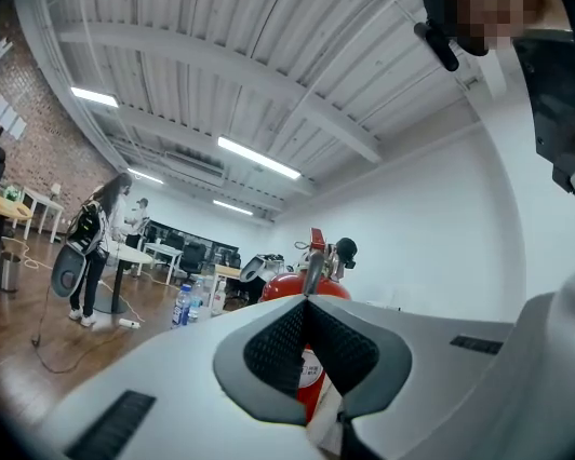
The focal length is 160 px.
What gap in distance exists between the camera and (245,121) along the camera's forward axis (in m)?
2.223

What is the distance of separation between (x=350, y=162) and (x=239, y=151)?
74.94 inches

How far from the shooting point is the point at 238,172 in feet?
12.803

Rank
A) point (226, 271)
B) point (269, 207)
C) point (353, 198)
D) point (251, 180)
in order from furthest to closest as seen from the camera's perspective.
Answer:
point (269, 207) → point (251, 180) → point (226, 271) → point (353, 198)

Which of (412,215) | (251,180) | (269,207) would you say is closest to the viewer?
(412,215)

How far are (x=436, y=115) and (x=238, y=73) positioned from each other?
2358 millimetres

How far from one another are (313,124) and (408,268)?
2284mm

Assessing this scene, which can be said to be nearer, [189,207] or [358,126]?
[358,126]

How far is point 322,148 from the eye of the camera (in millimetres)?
2502

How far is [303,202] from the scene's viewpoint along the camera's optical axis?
3.872m

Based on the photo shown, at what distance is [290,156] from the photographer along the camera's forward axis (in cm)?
293.8

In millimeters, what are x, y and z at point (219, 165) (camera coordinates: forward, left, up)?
(3712, 1684, 1538)

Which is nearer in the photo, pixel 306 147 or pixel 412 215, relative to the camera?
pixel 412 215

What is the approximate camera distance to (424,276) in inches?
53.53

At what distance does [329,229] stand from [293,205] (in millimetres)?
1584

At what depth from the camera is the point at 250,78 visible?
4.067 ft

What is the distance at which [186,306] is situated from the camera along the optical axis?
68.1cm

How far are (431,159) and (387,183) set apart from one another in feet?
2.239

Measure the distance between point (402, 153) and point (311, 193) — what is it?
2.153 m

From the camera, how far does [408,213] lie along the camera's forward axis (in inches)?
64.92

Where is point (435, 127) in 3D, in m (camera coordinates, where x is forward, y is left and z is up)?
(1.248, -1.742, 1.202)

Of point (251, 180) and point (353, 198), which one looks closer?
point (353, 198)

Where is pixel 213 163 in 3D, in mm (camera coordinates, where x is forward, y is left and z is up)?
(3636, 1826, 1568)
